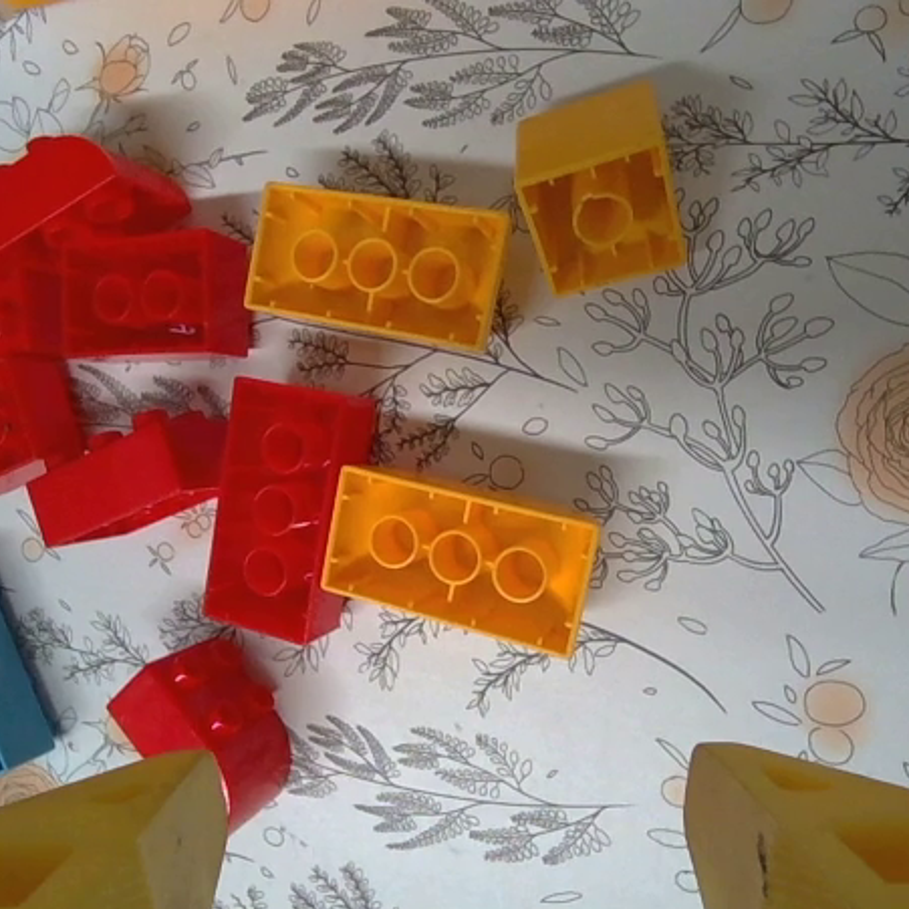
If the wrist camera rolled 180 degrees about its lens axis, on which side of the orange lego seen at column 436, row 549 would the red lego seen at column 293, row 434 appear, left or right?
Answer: right
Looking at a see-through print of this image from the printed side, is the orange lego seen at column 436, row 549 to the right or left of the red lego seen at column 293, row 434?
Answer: right
